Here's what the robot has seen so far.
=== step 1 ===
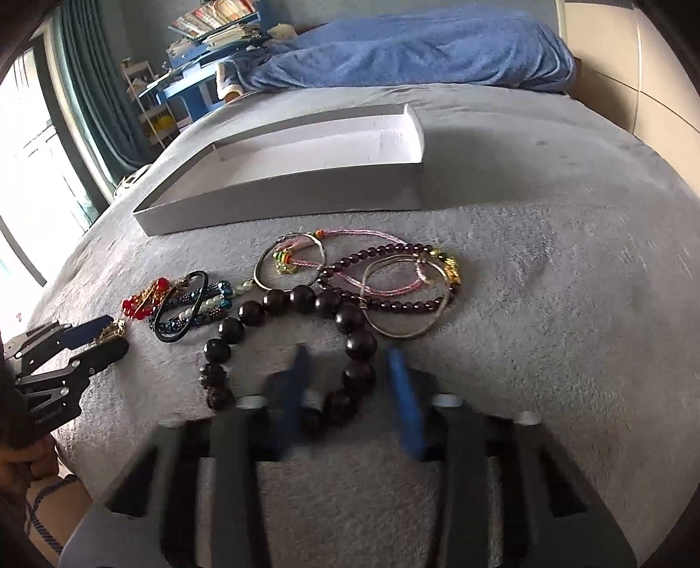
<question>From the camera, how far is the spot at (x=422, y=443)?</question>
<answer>0.063 m</answer>
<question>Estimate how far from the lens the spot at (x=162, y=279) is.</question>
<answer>0.178 m</answer>
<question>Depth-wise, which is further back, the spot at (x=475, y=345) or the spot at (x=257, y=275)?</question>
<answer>the spot at (x=257, y=275)</answer>
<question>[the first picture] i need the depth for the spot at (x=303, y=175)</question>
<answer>0.170 m</answer>
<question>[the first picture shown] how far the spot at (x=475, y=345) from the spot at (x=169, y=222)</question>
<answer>0.274 m</answer>
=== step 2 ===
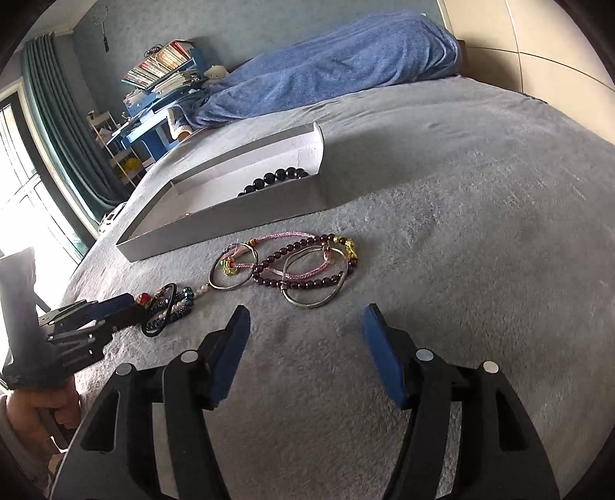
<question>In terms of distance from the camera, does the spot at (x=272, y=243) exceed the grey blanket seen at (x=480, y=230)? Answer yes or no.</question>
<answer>yes</answer>
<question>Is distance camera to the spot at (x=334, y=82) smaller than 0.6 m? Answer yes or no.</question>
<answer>no</answer>
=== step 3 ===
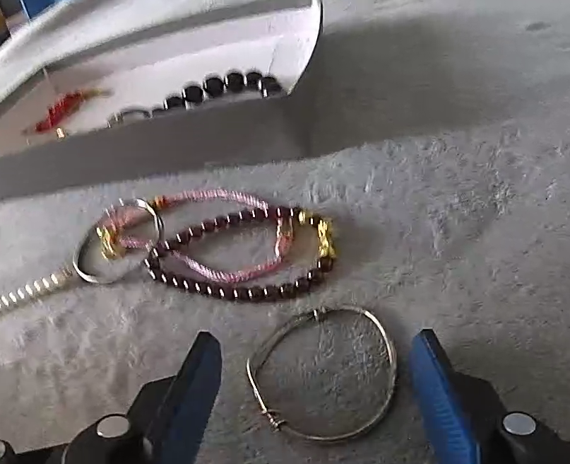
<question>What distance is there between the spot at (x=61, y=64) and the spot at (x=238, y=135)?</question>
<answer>0.302 m</answer>
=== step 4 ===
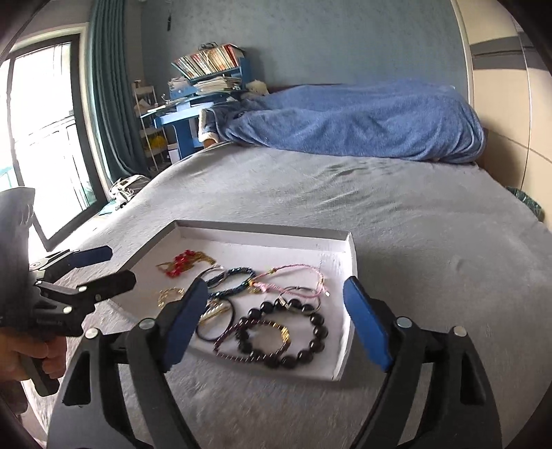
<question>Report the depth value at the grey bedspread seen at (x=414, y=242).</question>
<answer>0.284 m</answer>
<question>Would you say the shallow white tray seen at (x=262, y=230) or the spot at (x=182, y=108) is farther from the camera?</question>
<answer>the spot at (x=182, y=108)</answer>
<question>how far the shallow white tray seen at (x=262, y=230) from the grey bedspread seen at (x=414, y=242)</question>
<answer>0.242 m</answer>
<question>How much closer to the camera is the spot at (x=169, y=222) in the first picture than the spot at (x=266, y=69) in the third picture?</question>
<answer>0.077 m</answer>
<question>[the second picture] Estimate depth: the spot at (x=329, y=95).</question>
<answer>0.801 m</answer>
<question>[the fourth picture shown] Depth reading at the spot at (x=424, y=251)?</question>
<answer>0.261 m</answer>
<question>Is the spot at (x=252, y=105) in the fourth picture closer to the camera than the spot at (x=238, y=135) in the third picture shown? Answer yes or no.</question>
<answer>no</answer>
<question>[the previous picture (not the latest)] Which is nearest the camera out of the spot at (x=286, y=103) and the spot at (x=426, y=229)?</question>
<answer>the spot at (x=426, y=229)</answer>
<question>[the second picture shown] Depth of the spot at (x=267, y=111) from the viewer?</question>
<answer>0.885 m</answer>
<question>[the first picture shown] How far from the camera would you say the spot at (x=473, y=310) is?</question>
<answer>0.123 m</answer>
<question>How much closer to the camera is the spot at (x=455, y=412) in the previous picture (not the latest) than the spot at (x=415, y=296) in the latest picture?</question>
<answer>0.122 m</answer>
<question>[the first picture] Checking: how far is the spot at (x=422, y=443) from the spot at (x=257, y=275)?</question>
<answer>0.138 m</answer>
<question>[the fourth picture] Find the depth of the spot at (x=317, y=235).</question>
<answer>0.281 m</answer>
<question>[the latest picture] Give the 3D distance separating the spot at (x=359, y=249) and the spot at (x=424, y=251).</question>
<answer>0.108 m</answer>
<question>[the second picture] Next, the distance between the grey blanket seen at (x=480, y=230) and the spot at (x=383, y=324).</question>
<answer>0.112 m</answer>
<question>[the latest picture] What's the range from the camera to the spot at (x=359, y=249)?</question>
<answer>0.290 m</answer>
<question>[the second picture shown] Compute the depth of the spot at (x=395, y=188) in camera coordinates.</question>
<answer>0.202 m</answer>
